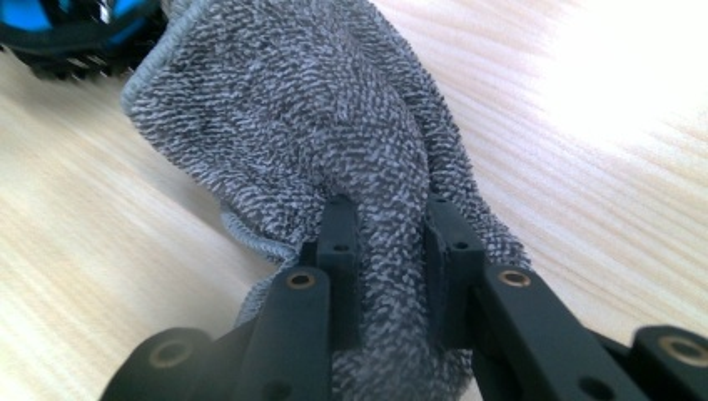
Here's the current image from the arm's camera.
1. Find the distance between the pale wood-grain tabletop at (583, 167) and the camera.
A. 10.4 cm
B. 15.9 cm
B
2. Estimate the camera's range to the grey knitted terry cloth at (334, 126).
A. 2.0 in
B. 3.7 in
B
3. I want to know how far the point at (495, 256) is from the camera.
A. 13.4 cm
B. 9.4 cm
B
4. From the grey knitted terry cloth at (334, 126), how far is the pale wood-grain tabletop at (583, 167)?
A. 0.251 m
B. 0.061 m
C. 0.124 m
C
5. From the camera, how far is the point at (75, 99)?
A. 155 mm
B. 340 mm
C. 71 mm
A
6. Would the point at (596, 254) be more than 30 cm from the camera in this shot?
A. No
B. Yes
A
